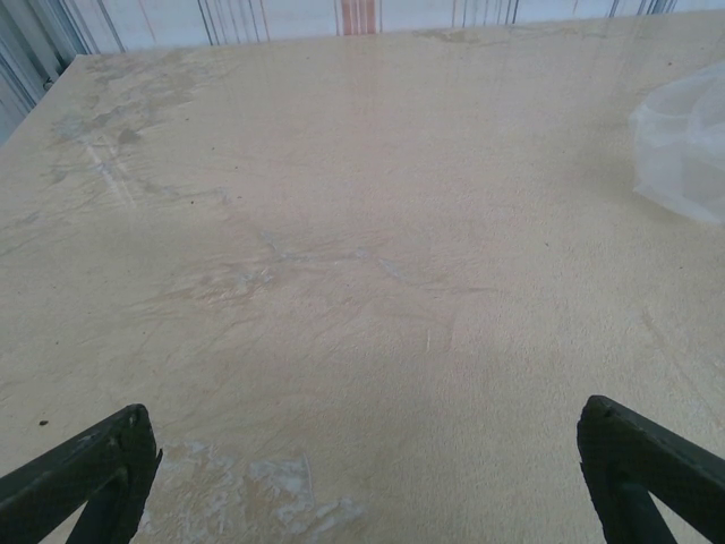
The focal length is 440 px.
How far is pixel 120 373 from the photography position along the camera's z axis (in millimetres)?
183

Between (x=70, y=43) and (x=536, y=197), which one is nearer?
(x=536, y=197)

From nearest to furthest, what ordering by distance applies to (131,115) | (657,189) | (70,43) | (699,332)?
1. (699,332)
2. (657,189)
3. (131,115)
4. (70,43)

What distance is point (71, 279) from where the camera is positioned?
21.9 cm

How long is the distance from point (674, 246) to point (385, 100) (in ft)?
0.64

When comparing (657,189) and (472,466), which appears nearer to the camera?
(472,466)

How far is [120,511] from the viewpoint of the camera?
0.08 metres

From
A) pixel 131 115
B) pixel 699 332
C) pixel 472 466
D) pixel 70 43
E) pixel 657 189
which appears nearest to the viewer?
pixel 472 466

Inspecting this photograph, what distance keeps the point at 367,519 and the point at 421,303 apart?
8.8cm

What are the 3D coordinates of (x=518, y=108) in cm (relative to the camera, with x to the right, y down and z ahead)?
(10.5, -10.6, 28.8)

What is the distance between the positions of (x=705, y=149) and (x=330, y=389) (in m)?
0.25

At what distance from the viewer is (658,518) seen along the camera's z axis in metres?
0.08

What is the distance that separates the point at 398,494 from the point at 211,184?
0.20 metres

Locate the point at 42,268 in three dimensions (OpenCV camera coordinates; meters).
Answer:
(-0.162, -0.001, 0.224)

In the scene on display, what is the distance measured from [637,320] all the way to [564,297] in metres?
0.03

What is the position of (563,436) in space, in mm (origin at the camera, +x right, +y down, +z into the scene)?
(73, 59, 155)

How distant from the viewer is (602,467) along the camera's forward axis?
85mm

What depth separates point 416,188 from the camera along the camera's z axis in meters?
0.24

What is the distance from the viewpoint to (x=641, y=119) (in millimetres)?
272

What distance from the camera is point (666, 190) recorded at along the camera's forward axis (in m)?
0.23

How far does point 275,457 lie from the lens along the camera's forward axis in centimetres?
15.7

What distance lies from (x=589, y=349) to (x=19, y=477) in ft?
0.59

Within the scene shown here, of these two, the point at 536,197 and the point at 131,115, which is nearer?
the point at 536,197
